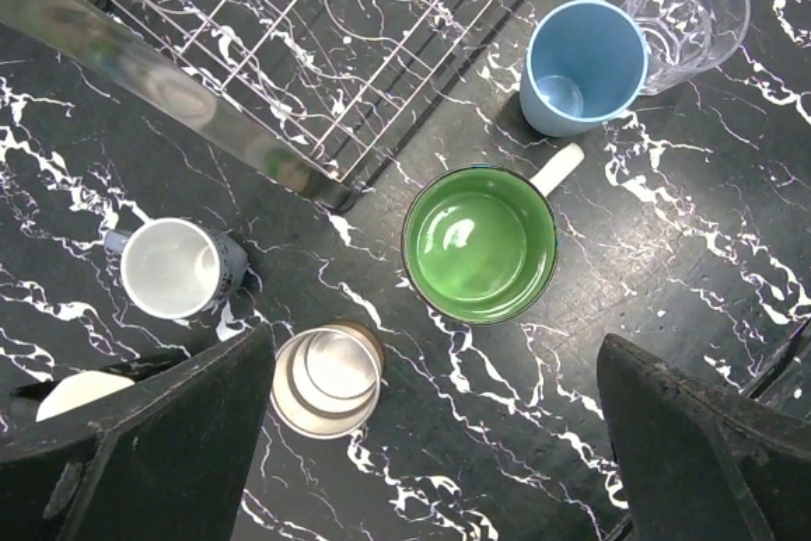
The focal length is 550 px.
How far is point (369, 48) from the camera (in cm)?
45.4
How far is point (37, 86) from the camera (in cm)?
45.4
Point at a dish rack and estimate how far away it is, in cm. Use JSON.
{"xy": [334, 37], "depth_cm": 45.3}
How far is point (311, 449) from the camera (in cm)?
46.4
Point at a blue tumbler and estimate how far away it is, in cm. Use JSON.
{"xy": [586, 55], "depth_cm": 40.4}
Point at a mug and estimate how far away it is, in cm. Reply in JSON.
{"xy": [182, 268], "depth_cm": 37.8}
